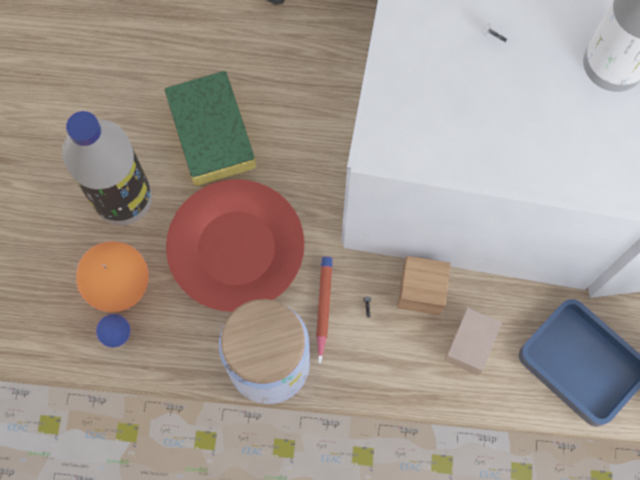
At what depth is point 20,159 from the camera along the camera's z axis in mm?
1093

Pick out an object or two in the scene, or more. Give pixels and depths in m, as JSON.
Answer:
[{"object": "plate", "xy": [234, 244], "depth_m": 1.060}, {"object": "jar", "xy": [265, 351], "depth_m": 0.899}]

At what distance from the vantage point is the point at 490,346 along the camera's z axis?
99.9cm

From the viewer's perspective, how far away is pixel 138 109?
1.111 metres

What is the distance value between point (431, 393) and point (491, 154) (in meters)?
0.289

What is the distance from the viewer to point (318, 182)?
3.561 feet

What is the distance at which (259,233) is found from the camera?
1063mm

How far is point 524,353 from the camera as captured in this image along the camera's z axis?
3.302 feet

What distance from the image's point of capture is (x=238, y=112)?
42.34 inches

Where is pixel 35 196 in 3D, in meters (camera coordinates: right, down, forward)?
(-0.315, -0.048, 1.080)

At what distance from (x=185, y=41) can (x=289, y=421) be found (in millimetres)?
959

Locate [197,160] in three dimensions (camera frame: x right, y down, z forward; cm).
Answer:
(-13.3, -8.6, 105.8)

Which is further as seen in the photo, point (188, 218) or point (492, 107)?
point (188, 218)

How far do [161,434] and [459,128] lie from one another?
1.208m

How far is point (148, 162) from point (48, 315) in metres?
0.201

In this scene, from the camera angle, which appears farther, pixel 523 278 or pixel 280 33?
pixel 280 33

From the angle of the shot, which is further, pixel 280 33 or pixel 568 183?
pixel 280 33

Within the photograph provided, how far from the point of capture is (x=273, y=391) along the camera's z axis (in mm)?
931
